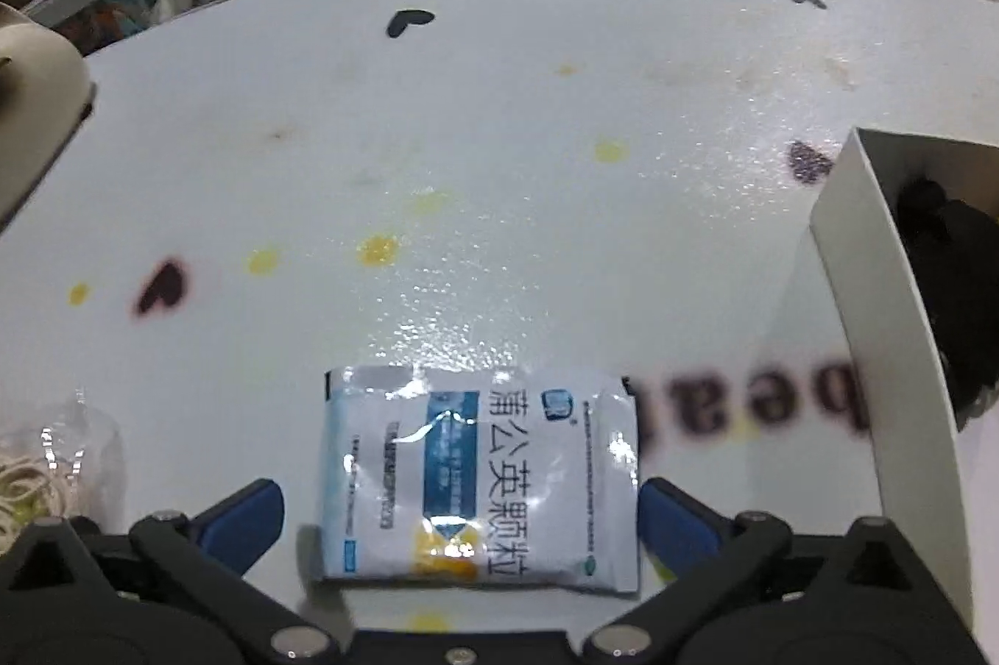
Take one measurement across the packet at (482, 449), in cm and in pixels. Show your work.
Actual size ≈ 6.4 cm
Edge pixels: (478, 583), (485, 371)
Size in pixels = √((485 − 478)² + (583 − 371)²) = 212 px
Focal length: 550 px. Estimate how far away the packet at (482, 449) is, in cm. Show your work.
Distance from the camera = focal length × actual size / size in pixels = 550 × 6.4 / 212 = 16.6 cm
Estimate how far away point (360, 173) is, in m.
0.224
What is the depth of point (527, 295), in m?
0.187
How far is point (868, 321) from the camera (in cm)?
14.5
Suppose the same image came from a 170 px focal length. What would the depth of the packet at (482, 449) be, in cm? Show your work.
Distance from the camera = focal length × actual size / size in pixels = 170 × 6.4 / 212 = 5.1 cm
